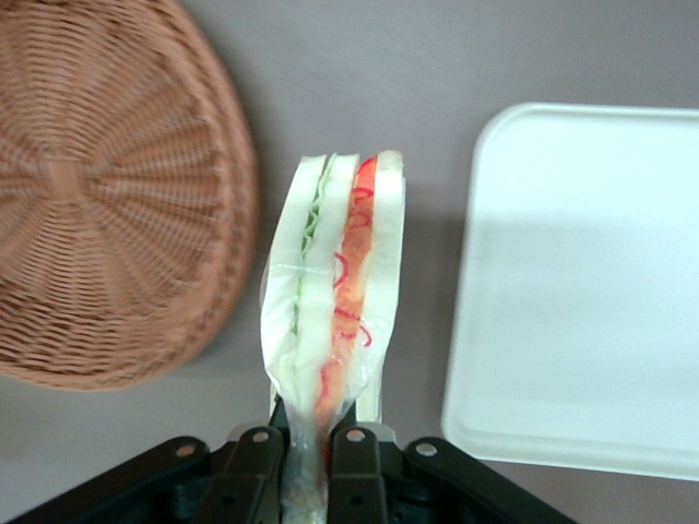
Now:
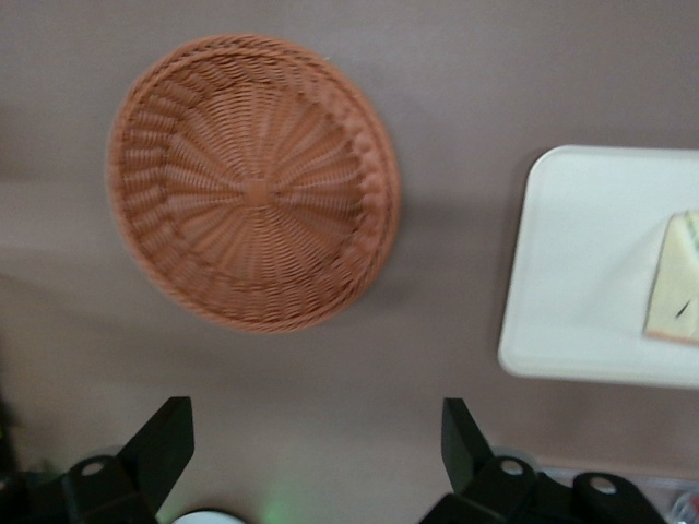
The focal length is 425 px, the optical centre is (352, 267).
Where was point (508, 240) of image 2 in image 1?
[450, 258]
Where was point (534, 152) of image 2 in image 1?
[484, 114]
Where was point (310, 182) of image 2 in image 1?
[141, 163]
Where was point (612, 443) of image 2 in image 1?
out of view
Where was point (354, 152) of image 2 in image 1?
[199, 114]
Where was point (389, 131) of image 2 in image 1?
[259, 85]
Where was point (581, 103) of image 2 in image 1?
[558, 37]
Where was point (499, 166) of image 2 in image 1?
[431, 141]
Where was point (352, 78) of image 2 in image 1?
out of view
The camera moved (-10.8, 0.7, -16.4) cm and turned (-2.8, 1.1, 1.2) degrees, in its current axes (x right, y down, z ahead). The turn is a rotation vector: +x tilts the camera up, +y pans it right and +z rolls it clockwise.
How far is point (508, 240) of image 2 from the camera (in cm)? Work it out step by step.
Same point in image 1: (450, 258)
Lens distortion: small
Corrected for the turn = (450, 258) rotated by (2.8, -1.1, -1.2) degrees = (441, 235)
Shift in x = 441 - 508 = -67 px
Pixels from centre = 441 - 352 = 89 px
Depth = (focal length × move right - pixels from centre × move ahead) / shift = (425 × (-10.8) - 89 × (-16.4)) / (-67) = (-4590 - (-1459.6)) / (-67) = -3130.4 / (-67) = 46.7 cm
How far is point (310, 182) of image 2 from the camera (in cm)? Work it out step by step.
Same point in image 1: (141, 163)
Lens distortion: small
Corrected for the turn = (141, 163) rotated by (2.8, -1.1, -1.2) degrees = (125, 144)
Shift in x = 125 - 310 = -185 px
Pixels from centre = 125 - 352 = -227 px
Depth = (focal length × move right - pixels from centre × move ahead) / shift = (425 × (-10.8) - (-227) × (-16.4)) / (-185) = (-4590 - 3722.8) / (-185) = -8312.8 / (-185) = 44.9 cm
